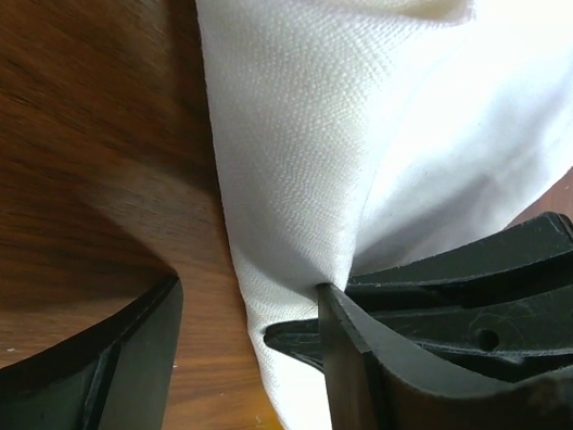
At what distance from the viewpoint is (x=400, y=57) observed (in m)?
0.09

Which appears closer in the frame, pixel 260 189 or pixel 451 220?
pixel 260 189

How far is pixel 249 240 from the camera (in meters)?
0.14

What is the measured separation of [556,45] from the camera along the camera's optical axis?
159mm

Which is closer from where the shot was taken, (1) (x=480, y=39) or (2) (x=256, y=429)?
(1) (x=480, y=39)

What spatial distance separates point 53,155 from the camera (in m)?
0.09

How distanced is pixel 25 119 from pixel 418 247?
0.18 metres

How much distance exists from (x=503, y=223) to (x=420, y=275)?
100 millimetres

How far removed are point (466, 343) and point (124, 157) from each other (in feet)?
0.43

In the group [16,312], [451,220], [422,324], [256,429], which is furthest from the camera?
[256,429]

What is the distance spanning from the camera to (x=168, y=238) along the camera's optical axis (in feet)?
0.43

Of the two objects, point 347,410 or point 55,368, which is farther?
point 347,410

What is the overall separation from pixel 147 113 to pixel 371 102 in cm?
5.1

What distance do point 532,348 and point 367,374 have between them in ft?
0.32

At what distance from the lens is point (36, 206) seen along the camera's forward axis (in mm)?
99

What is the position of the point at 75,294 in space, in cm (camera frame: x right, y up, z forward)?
(-6.5, -2.4, 12.6)

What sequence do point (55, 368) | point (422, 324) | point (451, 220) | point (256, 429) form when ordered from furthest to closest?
point (256, 429) → point (451, 220) → point (422, 324) → point (55, 368)

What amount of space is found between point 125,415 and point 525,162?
0.701 ft

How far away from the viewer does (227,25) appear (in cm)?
8.4

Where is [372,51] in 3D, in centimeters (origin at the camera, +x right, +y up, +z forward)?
(1.8, 3.3, 8.7)

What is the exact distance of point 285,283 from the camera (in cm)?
14.7

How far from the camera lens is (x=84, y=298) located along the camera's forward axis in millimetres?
129

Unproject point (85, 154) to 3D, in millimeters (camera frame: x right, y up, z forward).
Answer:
(-47, 14, 96)
